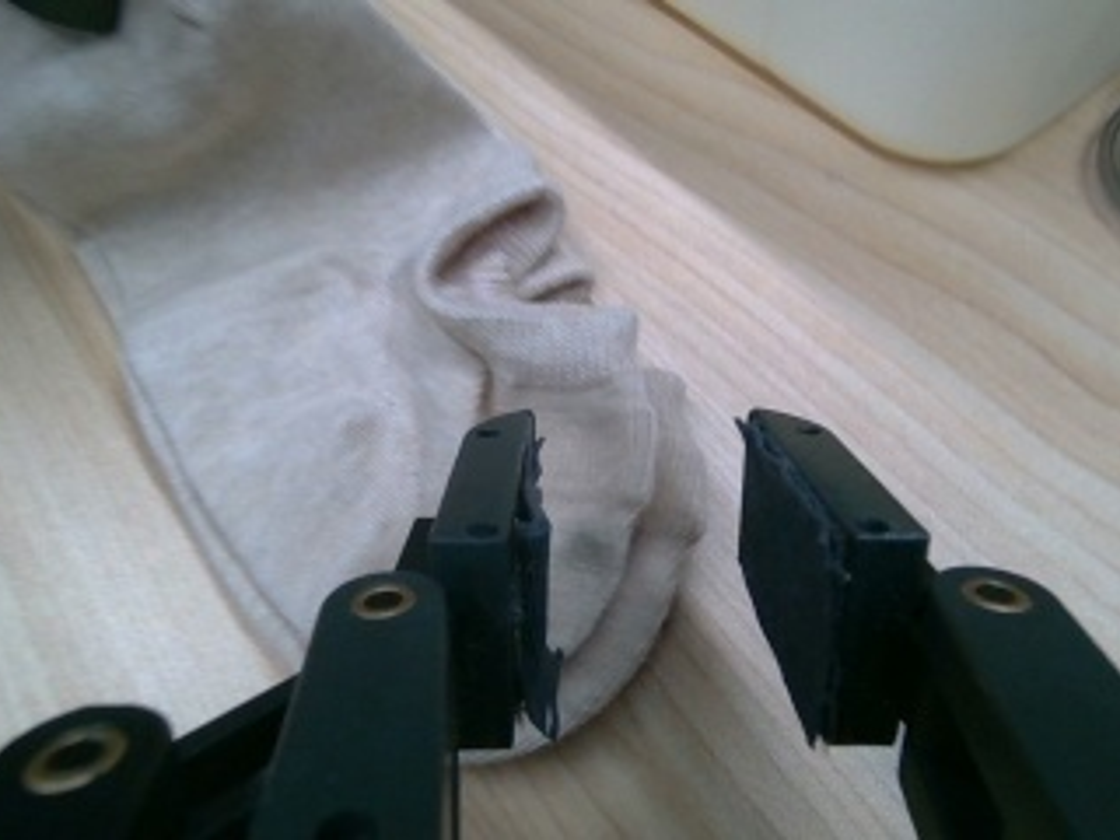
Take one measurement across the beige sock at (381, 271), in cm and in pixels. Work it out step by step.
Actual span ≈ 8.8 cm
Edge pixels: (144, 428), (533, 172)
Span in the image = √((533 - 144)² + (428 - 172)²) = 466 px
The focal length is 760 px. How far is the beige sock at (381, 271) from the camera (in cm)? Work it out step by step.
Depth = focal length · actual span / span in the image = 760 · 8.8 / 466 = 14.4 cm
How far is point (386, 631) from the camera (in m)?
0.061
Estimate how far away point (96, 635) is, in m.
0.122
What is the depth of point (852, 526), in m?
0.068
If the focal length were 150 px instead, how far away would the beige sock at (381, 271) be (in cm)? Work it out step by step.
Depth = focal length · actual span / span in the image = 150 · 8.8 / 466 = 2.8 cm
